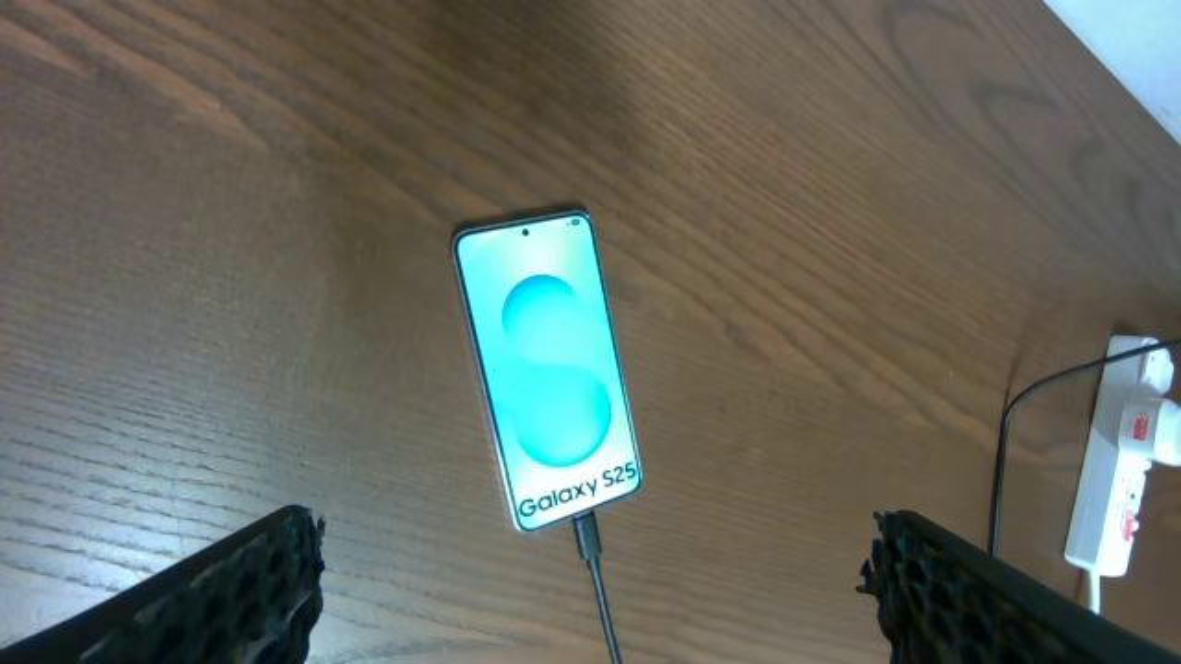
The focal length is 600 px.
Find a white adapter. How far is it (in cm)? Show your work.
Position in the image: (1133, 439)
Edge pixels: (1107, 577), (1155, 351)
Span in the image = sqrt((1155 - 1107)^2 + (577 - 351)^2) = 231 px
Real span ≈ 19.4 cm
Distance = focal length * real span / span in the image = 600 * 19.4 / 231 = 50.4 cm
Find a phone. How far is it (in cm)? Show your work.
Position in the image: (526, 259)
Edge pixels: (518, 220), (582, 512)
Span in the image = sqrt((582 - 518)^2 + (512 - 220)^2) = 299 px
Real span ≈ 14.5 cm
Distance = focal length * real span / span in the image = 600 * 14.5 / 299 = 29.1 cm
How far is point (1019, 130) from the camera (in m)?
0.459
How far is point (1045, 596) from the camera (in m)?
0.066
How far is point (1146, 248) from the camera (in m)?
0.550
